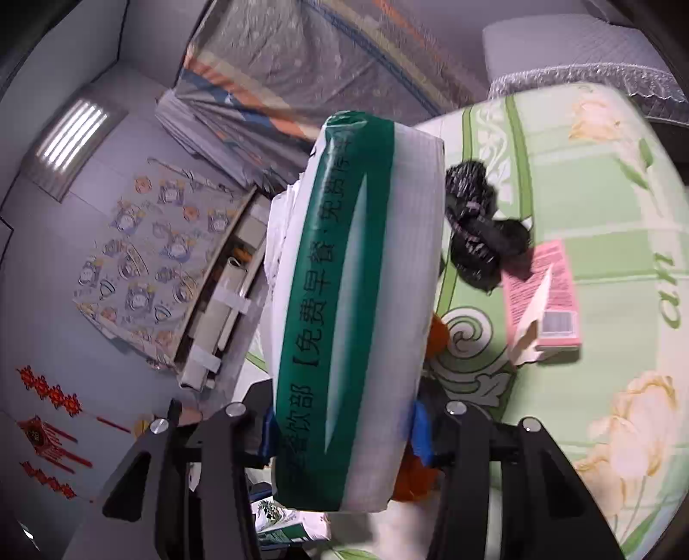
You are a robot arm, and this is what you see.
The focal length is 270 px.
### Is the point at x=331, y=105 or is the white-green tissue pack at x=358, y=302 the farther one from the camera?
The point at x=331, y=105.

